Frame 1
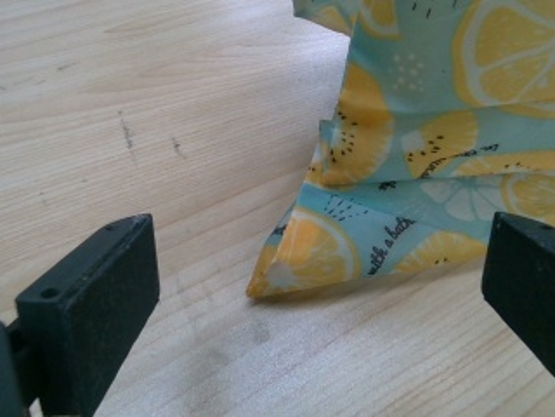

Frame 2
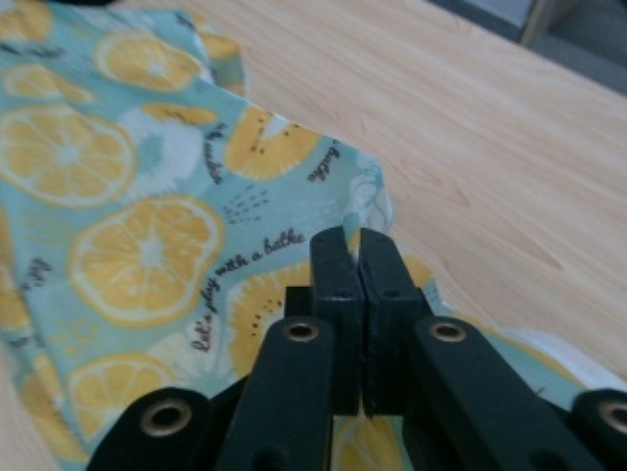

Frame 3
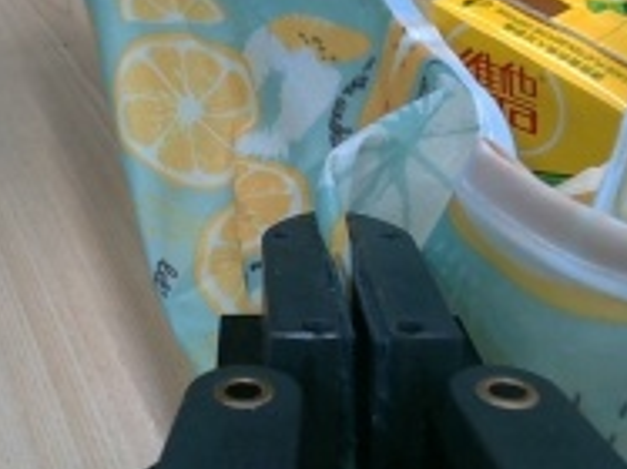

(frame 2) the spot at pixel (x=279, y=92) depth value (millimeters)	368
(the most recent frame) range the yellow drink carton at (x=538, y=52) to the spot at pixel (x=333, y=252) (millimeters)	81
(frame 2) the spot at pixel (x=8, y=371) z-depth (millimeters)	243
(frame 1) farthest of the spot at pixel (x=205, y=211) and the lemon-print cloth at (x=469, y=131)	spot at pixel (x=205, y=211)
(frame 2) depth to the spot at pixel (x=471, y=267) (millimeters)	274
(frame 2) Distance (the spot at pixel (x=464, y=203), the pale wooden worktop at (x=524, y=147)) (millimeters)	76
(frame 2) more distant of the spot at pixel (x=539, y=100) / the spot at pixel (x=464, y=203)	spot at pixel (x=539, y=100)
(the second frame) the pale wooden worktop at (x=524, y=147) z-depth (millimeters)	329
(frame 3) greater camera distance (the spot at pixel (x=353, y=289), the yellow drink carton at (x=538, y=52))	yellow drink carton at (x=538, y=52)
